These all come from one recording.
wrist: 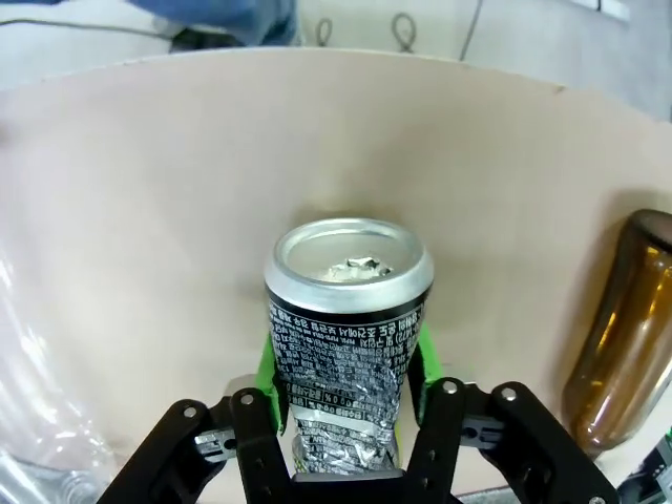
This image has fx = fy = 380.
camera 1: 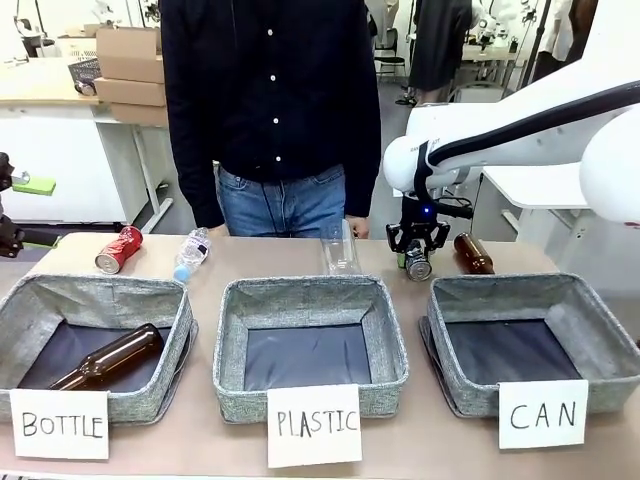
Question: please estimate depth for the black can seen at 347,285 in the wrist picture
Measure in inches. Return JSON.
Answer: {"result_in": 3.8}

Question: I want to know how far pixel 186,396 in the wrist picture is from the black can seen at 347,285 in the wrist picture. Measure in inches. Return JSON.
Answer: {"result_in": 4.9}

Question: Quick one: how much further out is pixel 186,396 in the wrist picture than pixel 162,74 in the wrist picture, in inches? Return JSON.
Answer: {"result_in": 2.7}

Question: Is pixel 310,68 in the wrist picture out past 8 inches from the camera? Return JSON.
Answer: {"result": false}

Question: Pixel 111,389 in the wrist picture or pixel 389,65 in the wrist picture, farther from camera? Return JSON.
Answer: {"result": "pixel 111,389 in the wrist picture"}

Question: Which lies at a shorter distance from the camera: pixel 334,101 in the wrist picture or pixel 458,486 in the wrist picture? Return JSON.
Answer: {"result": "pixel 334,101 in the wrist picture"}

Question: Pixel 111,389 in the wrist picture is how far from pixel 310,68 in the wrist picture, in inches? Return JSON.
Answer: {"result_in": 7.1}

